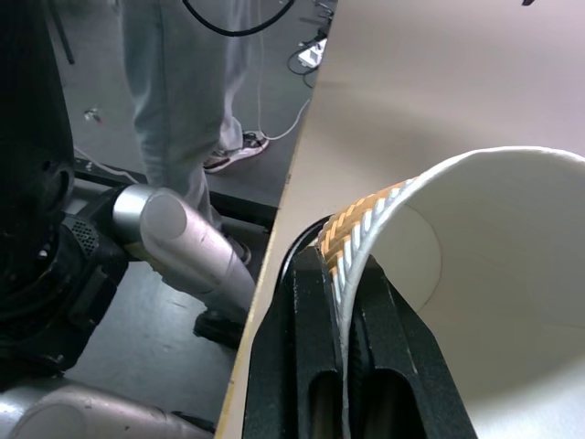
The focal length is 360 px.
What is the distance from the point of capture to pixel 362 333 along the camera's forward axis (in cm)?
6.3

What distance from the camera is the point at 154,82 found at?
2.129ft

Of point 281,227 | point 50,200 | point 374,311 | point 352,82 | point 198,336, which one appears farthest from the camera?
point 198,336

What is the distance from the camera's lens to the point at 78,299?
32.5 centimetres

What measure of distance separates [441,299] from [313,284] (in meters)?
0.090

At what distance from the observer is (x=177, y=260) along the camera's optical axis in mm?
460

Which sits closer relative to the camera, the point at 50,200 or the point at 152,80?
the point at 50,200

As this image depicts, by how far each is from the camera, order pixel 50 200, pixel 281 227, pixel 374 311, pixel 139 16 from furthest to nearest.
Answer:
1. pixel 139 16
2. pixel 281 227
3. pixel 50 200
4. pixel 374 311

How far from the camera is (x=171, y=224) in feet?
1.449

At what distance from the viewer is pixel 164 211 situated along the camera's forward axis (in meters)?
0.433

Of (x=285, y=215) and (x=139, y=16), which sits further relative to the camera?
(x=139, y=16)

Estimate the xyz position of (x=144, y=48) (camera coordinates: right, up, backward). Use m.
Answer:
(-0.238, 0.287, -0.599)

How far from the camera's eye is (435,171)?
7.1cm

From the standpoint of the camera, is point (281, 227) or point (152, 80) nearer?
point (281, 227)

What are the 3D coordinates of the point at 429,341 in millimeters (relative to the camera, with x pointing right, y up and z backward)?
(25, -21, -62)

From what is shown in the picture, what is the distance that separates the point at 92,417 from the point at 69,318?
0.104 meters

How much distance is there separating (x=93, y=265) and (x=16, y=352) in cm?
9.1

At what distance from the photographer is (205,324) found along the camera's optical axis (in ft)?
3.286

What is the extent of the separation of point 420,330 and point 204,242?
0.449 m

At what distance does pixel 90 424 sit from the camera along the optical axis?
1.098 ft

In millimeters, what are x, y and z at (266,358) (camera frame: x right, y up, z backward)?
(-3, -24, -61)

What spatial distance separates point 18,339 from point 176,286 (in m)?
0.225

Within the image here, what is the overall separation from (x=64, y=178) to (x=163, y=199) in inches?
7.38
